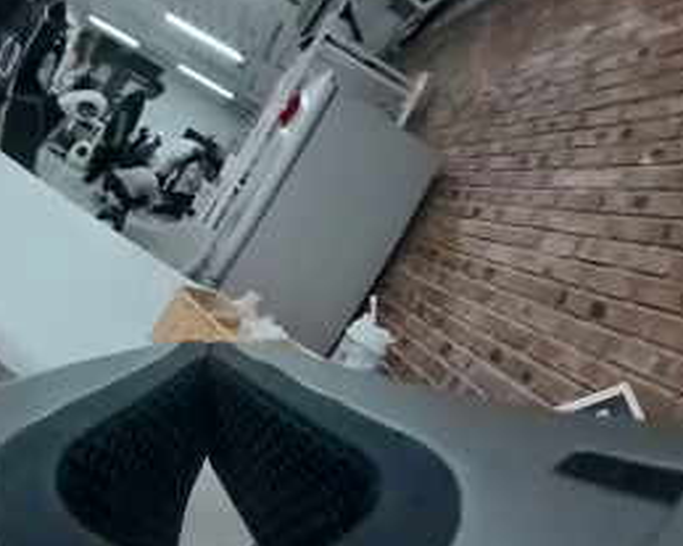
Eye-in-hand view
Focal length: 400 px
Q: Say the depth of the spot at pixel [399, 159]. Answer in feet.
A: 4.9 ft
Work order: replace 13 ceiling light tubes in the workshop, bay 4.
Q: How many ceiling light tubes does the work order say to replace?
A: The work order says to replace 13 ceiling light tubes.
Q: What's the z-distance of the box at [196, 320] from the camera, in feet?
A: 1.7 ft
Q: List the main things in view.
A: Gripper fingers, basket, white container, grey panel, brick wall, white table, people, ceiling lights
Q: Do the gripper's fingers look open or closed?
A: The gripper looks closed, with its finger tips meeting.
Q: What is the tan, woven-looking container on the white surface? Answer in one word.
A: Basket
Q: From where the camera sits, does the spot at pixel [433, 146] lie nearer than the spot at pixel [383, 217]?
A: No
